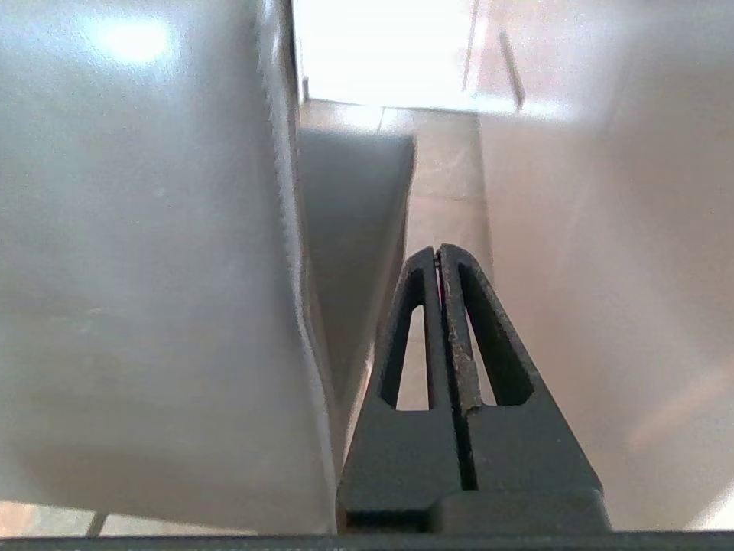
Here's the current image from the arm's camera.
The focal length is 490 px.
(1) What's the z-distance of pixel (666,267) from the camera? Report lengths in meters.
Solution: I'd estimate 0.315 m.
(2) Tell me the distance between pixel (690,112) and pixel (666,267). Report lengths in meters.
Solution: About 0.103 m, straight-line.
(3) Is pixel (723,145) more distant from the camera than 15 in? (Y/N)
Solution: N
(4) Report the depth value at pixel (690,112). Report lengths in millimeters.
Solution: About 307 mm from the camera.
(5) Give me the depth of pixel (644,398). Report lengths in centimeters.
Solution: Roughly 32.3 cm from the viewpoint.
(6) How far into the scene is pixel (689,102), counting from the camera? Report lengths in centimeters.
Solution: I'd estimate 30.9 cm.
